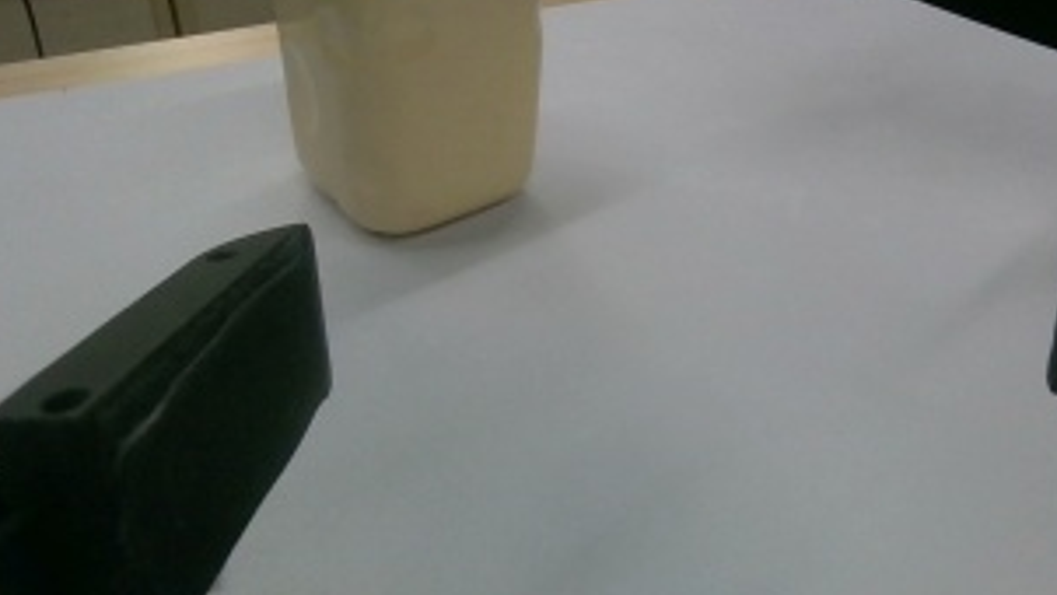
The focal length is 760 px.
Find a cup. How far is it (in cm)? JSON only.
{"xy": [404, 57], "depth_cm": 25.5}
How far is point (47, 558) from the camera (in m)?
0.055
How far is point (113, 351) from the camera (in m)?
0.061
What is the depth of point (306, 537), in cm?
19.6
